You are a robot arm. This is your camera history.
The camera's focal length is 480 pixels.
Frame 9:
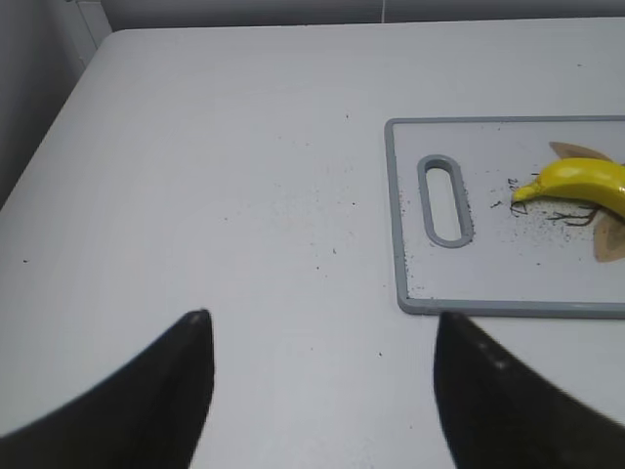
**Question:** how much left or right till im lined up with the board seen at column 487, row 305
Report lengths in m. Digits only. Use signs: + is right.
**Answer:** 0.127

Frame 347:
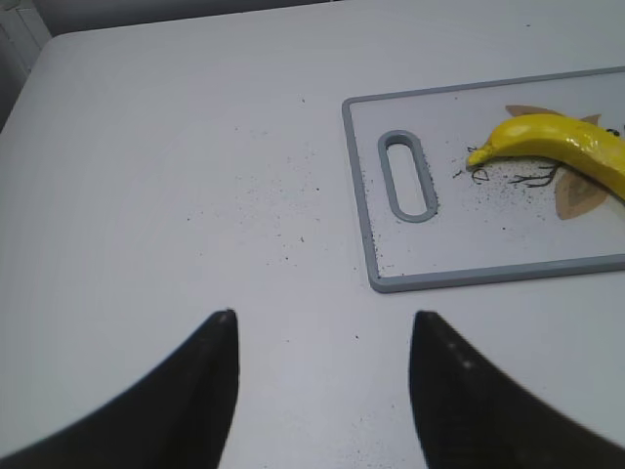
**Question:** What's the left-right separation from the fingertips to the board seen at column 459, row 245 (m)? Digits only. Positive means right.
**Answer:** 0.110

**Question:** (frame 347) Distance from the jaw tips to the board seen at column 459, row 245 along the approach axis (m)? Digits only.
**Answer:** 0.249

